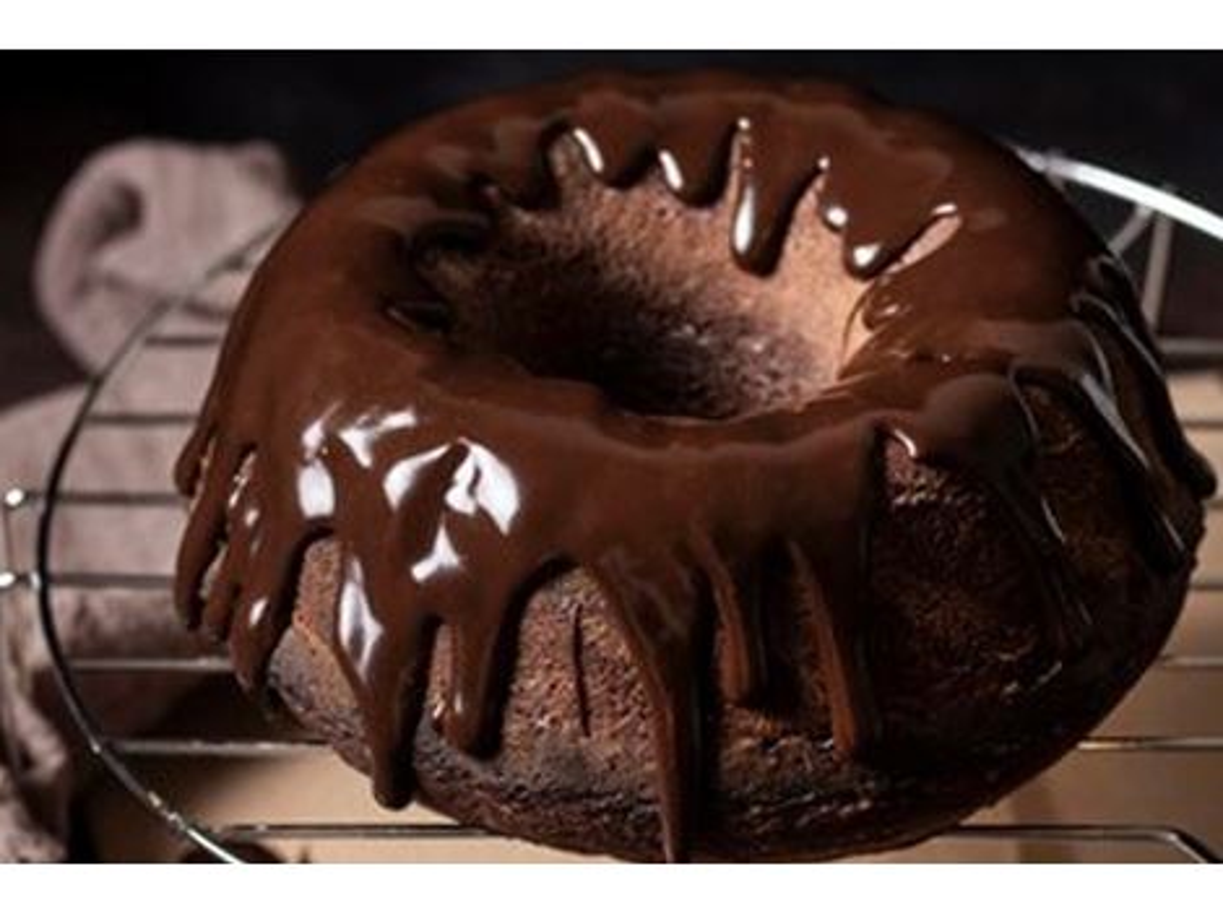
Do you know how wide the chocolate bundt cake @ <693, 472> is? Give it in centimeters.
About 24 cm
